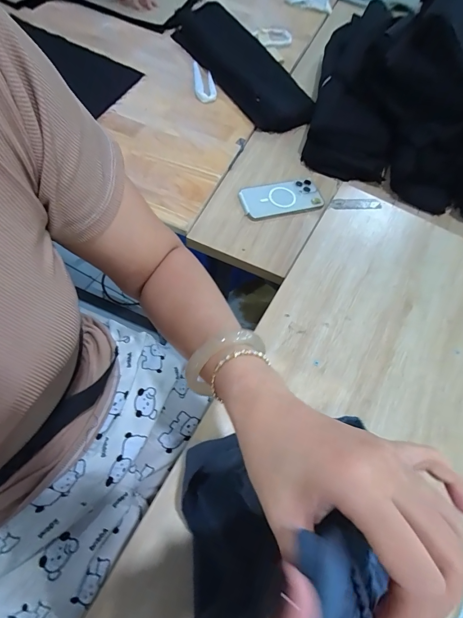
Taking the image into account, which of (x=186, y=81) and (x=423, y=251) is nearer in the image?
(x=423, y=251)

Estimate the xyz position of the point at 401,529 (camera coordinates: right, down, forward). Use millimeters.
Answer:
(71, 93, 138)

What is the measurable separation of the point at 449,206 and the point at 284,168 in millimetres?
356

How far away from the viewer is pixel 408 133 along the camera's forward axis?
2.323ft

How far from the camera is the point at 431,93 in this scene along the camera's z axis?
65.1 centimetres

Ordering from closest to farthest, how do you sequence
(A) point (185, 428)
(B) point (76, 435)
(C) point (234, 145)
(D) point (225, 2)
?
(B) point (76, 435) → (A) point (185, 428) → (C) point (234, 145) → (D) point (225, 2)

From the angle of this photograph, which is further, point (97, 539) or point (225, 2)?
point (225, 2)

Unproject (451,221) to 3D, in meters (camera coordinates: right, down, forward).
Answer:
(0.468, -0.184, 0.722)

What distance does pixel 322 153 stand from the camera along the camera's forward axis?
0.70 meters

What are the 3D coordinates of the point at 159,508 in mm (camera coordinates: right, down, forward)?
(-82, 229, 382)

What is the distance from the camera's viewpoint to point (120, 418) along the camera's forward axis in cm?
42.4

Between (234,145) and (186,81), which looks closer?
(234,145)

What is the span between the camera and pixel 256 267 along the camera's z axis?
60.6 cm

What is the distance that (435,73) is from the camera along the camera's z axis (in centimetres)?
63.6

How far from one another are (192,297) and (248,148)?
55.7 centimetres

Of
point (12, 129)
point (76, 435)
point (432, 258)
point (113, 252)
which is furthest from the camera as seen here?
point (432, 258)

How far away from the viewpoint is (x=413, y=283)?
556 millimetres

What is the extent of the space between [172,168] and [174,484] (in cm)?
56.8

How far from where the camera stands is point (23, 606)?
36.5 cm

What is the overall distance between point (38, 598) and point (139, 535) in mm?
135

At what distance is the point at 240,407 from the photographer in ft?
0.69

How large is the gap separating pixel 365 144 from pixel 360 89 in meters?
0.10

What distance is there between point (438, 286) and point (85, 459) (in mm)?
566
